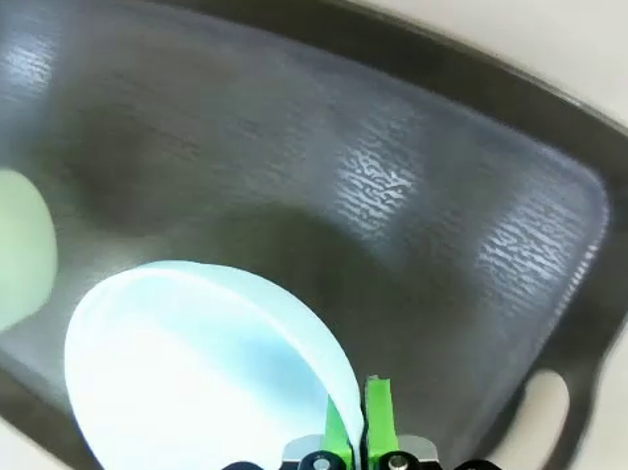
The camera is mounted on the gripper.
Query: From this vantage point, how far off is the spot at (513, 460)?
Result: Around 0.209 meters
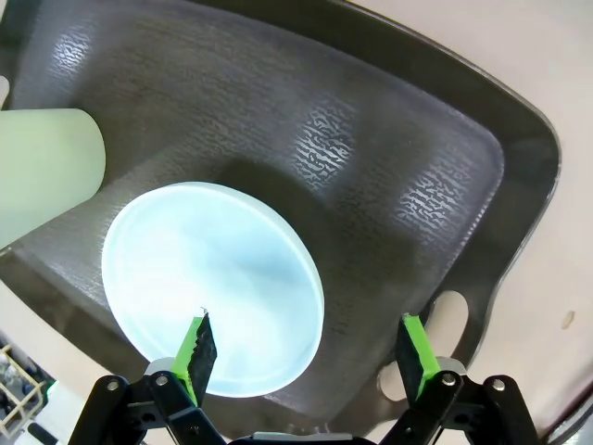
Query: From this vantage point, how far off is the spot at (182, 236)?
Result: Around 0.141 meters
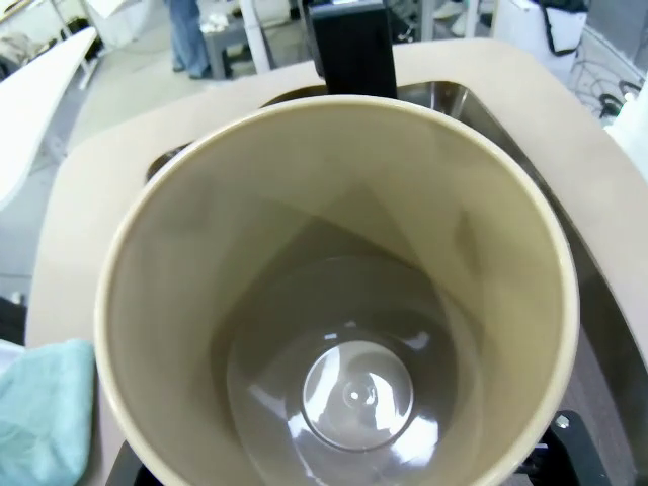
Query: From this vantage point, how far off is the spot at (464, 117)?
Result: Around 0.295 meters
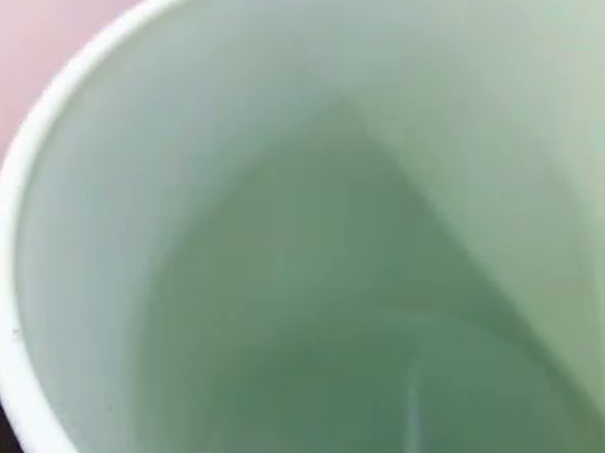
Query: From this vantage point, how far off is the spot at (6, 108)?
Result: Around 0.389 meters
